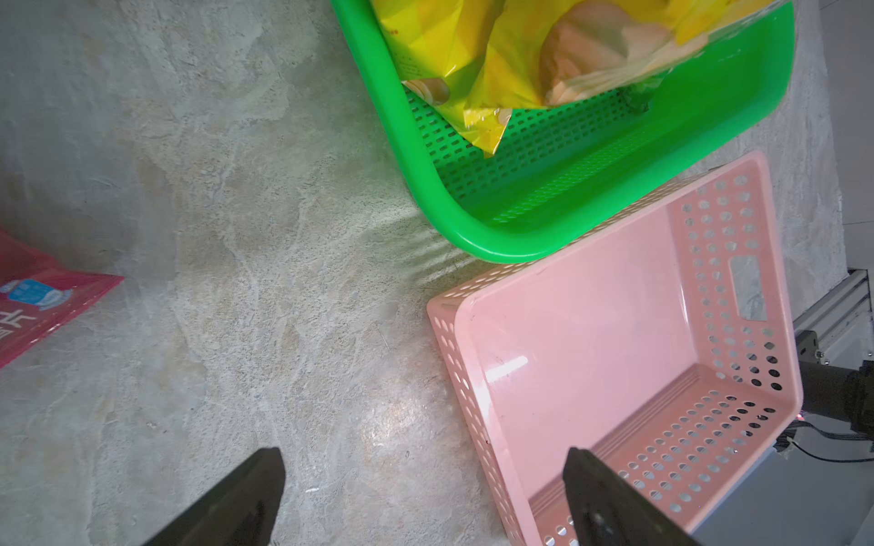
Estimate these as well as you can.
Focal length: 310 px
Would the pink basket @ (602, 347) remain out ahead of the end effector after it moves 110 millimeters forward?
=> yes
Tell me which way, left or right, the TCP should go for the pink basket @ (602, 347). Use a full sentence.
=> In the photo, the pink basket @ (602, 347) is found to the right of the gripper.
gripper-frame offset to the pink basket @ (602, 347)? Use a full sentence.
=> It's 183 millimeters to the right, 111 millimeters down and 192 millimeters forward in the gripper's frame.
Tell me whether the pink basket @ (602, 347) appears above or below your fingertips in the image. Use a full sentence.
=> The pink basket @ (602, 347) appears above the fingertips in the image.
